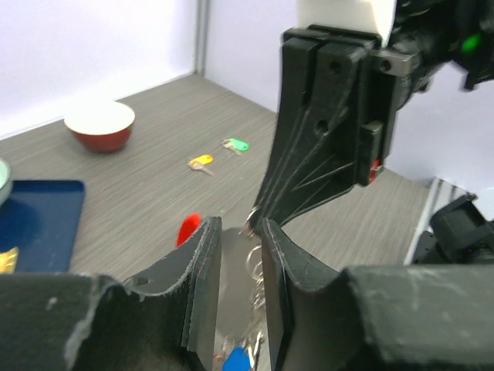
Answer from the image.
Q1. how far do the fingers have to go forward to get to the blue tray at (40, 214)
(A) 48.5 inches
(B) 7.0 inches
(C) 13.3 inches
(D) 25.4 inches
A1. B

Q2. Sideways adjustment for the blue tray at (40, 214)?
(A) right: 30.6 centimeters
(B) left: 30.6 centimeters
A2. B

